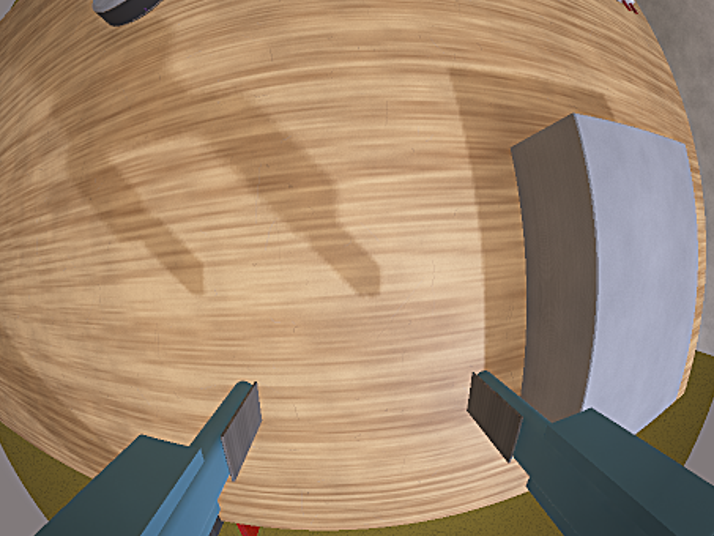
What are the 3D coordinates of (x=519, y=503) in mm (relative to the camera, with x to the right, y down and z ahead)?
(1020, 1446, 1178)

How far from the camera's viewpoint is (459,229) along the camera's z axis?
16.2 centimetres

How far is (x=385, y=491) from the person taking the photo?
0.176 metres

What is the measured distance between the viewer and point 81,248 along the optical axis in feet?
0.490

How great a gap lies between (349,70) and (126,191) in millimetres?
168

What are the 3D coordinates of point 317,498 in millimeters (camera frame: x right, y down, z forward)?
(-27, 179, 175)

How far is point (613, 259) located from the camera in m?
0.102

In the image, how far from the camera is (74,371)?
6.18 inches

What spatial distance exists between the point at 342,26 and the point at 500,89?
115 mm

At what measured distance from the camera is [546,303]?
0.479ft

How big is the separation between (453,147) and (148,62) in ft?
0.759

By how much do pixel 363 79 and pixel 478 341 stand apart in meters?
0.176

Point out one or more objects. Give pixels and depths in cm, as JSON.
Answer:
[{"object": "box", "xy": [606, 268], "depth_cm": 10.2}]

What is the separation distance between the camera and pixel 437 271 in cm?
16.3

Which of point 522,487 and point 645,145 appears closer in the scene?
point 645,145

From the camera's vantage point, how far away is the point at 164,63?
5.57 inches

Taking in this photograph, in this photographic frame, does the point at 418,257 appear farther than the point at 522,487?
No
